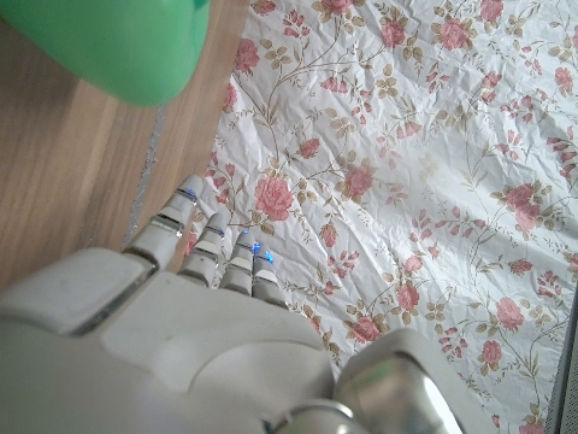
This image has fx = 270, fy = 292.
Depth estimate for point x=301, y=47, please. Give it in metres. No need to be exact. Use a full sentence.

Point x=301, y=47 is at a depth of 0.56 m.

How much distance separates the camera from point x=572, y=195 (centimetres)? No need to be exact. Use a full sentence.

The distance between the lens and point x=572, y=195 is 62 cm.

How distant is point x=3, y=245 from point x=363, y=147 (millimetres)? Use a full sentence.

Point x=363, y=147 and point x=3, y=245 are 555 mm apart.

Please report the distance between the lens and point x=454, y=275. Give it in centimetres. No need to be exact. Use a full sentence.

From the lens, point x=454, y=275 is about 59 cm away.

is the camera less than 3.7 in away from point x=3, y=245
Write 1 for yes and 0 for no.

0

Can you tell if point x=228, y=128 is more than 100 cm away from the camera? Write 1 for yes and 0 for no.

0

